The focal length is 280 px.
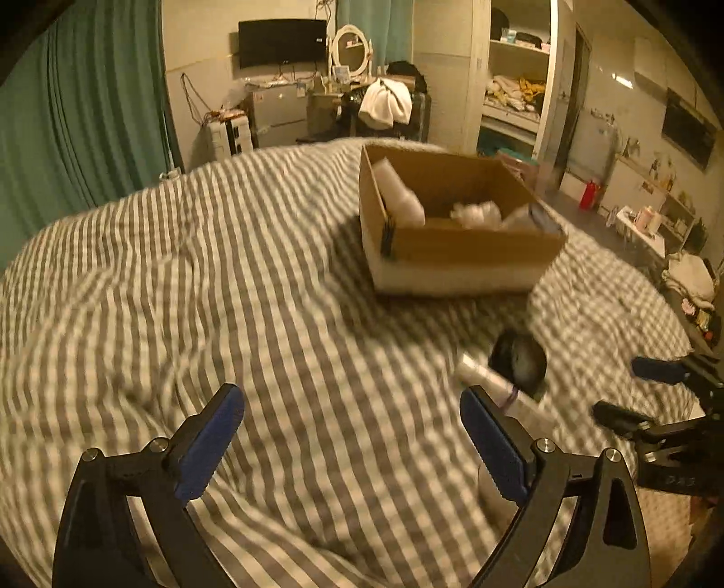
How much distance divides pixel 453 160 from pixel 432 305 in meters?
0.222

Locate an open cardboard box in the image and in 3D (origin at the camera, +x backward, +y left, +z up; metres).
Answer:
(457, 258), at (-0.240, -0.098, 0.048)

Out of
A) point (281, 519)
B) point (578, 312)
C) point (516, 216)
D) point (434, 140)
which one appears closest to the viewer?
point (281, 519)

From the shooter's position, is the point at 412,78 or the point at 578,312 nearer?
the point at 578,312

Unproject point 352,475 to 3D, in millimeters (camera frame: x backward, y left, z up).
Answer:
(-178, -1, -121)

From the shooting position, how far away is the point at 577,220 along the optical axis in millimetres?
1897

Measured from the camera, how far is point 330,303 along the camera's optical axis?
27.0 cm

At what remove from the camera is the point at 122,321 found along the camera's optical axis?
8.16 inches

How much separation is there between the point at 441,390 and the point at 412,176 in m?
0.290

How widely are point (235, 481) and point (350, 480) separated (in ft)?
0.310

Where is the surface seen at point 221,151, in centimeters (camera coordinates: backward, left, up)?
(-146.6, 85.2, 103.9)

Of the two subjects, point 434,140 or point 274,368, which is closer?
point 274,368

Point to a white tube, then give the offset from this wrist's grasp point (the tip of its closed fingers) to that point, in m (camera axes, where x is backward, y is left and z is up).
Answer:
(492,385), offset (-0.090, -0.127, -0.033)

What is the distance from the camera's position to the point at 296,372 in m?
0.221

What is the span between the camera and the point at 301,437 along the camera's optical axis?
19.9 cm

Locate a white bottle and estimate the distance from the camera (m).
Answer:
[401, 194], 0.334 m

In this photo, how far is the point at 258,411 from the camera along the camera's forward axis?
0.204m

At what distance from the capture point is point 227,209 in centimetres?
38.3

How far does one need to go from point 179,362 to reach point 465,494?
0.917 feet

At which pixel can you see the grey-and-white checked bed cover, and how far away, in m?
(226, 281), 0.290 m

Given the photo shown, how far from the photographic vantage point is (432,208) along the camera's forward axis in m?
0.401
